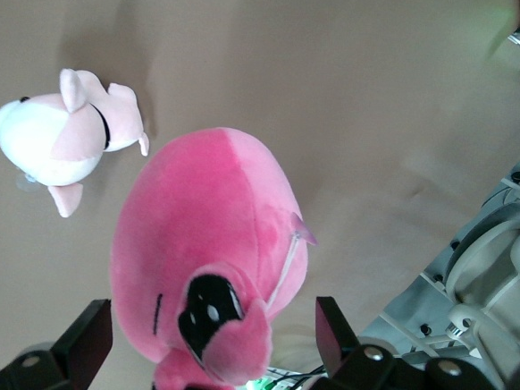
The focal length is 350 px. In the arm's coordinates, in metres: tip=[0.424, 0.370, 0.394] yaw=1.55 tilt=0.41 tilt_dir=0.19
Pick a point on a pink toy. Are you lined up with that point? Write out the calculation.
Pink toy: pixel (209, 255)
Where the gripper would land: (213, 295)
Error right in the picture: about 0.000 m
Error up in the picture: about -0.001 m
Picture right, in the arm's axes = (cos(yaw), sin(yaw)) = (cos(1.55), sin(1.55)) = (0.021, 1.000)
Picture up, in the arm's axes = (-sin(yaw), cos(yaw)) = (-1.000, 0.021)
Move = error right * picture right + error up * picture up = 0.000 * (0.021, 1.000) + (-0.001) * (-1.000, 0.021) = (0.001, 0.000) m
Target = tip + move = (0.424, 0.370) + (0.001, 0.000) = (0.425, 0.370) m
Distance to move = sqrt(0.001^2 + 0.000^2) = 0.001 m
Lined up (within 0.02 m)? 0.001 < 0.02, so yes
